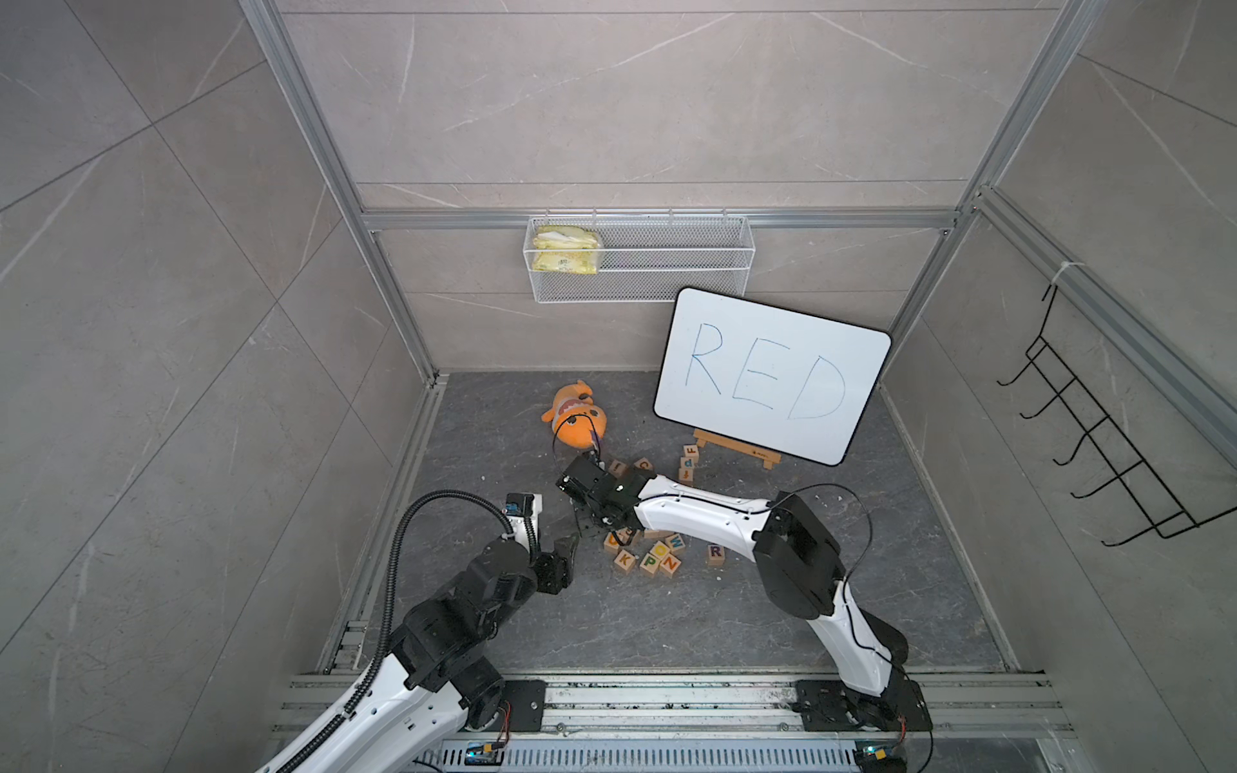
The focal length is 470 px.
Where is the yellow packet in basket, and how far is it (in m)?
(571, 250), 0.894 m
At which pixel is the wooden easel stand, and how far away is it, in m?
(769, 458), 1.010 m
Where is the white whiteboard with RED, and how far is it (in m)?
(734, 368), 0.973 m
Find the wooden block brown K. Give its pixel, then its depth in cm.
(625, 559), 88.1 cm
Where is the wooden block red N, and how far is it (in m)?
(670, 564), 0.875 m
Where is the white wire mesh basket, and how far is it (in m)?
(594, 256), 0.894 m
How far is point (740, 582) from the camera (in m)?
0.885
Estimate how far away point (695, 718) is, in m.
0.743
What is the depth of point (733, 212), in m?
0.929
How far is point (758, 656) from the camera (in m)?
0.801
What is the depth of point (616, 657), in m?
0.801
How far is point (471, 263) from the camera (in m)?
1.033
